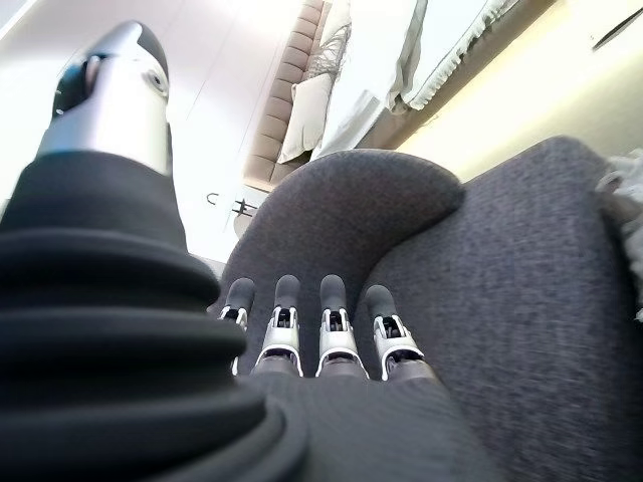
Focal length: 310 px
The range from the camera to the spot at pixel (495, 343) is forty-three centimetres.
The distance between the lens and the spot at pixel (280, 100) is two hundred forty-eight centimetres.
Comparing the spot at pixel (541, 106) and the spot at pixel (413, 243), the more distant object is the spot at pixel (541, 106).
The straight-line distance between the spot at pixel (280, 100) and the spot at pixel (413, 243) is two hundred eight centimetres.
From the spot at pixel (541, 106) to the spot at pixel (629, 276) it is eighty-six centimetres.
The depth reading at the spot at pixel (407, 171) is sixty-two centimetres.
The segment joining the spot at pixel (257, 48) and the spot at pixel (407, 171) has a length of two hundred thirty-eight centimetres.
